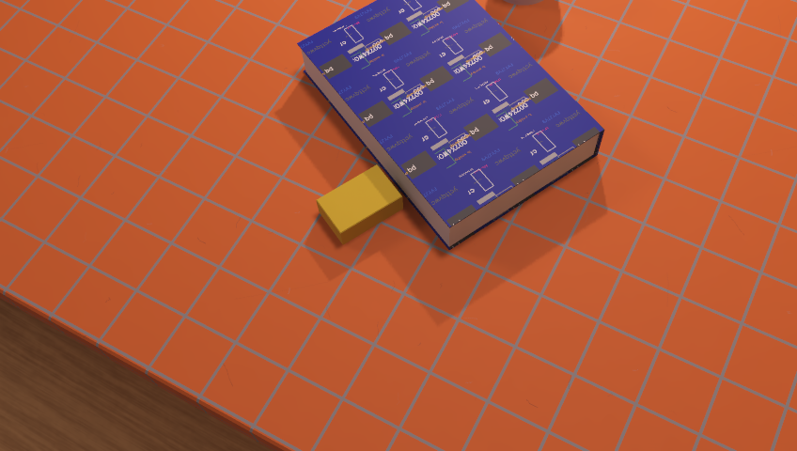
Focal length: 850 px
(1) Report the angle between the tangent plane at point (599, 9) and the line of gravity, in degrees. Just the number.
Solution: 90
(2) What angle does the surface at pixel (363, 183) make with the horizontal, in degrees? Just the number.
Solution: 0
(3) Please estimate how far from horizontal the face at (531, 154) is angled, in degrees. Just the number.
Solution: 0
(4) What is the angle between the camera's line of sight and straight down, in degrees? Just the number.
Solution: 29
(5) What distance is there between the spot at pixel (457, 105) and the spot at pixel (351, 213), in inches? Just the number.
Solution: 5
